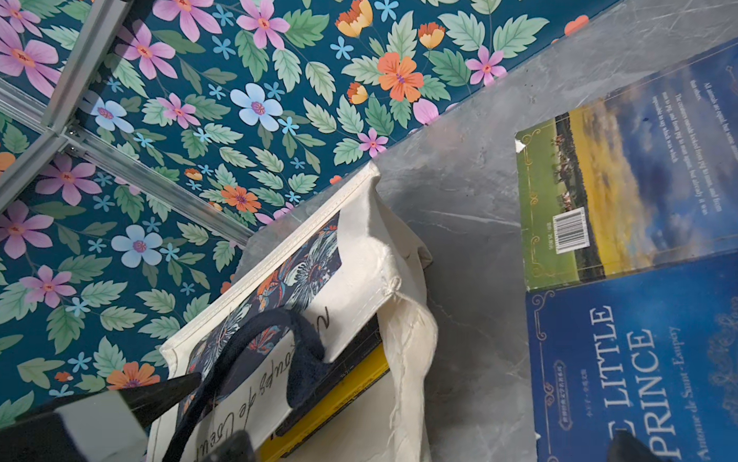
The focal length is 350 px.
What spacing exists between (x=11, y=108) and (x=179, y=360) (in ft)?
1.879

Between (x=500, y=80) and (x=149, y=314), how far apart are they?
77.4 cm

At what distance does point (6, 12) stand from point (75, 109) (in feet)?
0.459

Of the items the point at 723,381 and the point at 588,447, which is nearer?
the point at 723,381

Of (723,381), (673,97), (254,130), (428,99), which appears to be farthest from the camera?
(254,130)

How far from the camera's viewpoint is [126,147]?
0.791 meters

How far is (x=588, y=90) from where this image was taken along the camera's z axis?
369 mm

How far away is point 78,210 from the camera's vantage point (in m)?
0.746

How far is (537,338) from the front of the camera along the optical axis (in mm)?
229

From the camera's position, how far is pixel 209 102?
0.679 m

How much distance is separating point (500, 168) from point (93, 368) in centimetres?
76.6

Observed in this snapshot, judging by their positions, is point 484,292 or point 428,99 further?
point 428,99

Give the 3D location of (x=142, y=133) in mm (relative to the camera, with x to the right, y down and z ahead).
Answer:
(-422, -172, 757)

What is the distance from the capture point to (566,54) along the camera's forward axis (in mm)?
419

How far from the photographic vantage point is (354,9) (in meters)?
0.506

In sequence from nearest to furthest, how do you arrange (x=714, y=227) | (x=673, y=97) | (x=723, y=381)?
(x=723, y=381) → (x=714, y=227) → (x=673, y=97)

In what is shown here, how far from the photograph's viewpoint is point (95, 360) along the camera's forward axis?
2.314 ft

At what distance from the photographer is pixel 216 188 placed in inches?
33.61

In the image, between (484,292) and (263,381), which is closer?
(263,381)

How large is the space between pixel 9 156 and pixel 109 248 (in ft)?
0.631

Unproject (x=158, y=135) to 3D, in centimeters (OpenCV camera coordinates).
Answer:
(-39.5, -16.8, 75.8)

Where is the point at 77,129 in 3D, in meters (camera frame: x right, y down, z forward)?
(-0.532, -0.172, 0.756)

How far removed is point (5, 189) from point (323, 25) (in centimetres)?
58.2
